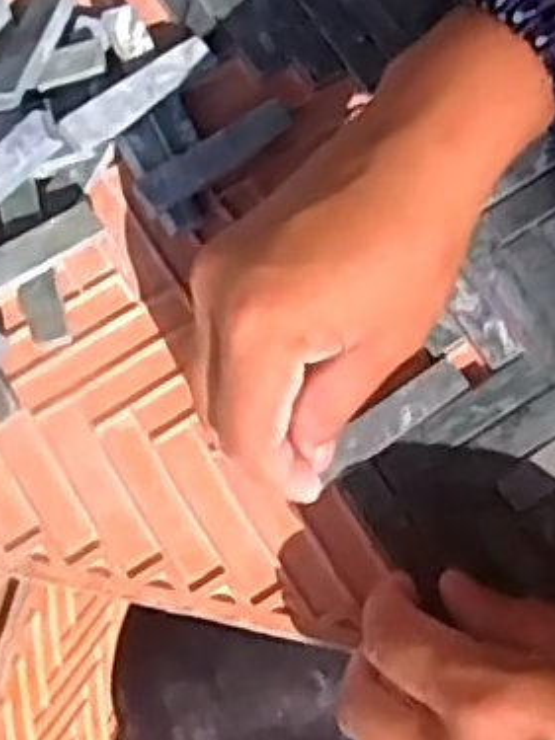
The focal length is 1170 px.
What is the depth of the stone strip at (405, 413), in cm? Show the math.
Endpoints: (324, 475), (464, 376)
True size ≈ 5.7 cm
Size in pixels = √((464 - 324)² + (475 - 376)²) = 171 px
Distance = focal length × true size / size in pixels = 1170 × 5.7 / 171 = 39.0 cm
